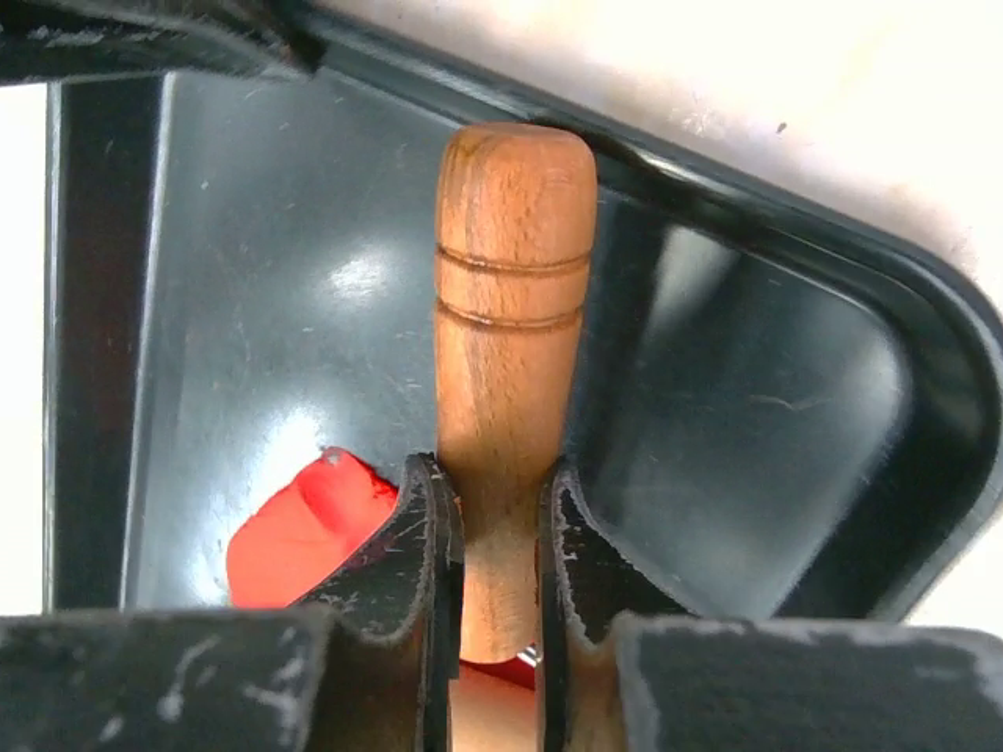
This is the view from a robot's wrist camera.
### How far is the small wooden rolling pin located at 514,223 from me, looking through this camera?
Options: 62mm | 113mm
113mm

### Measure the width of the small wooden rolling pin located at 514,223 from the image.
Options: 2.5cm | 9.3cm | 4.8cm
2.5cm

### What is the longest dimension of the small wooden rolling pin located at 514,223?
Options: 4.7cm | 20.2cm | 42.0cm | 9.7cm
9.7cm

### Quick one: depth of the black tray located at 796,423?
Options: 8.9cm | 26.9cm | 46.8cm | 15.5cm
15.5cm

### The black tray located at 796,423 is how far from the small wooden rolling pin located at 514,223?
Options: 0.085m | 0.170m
0.085m

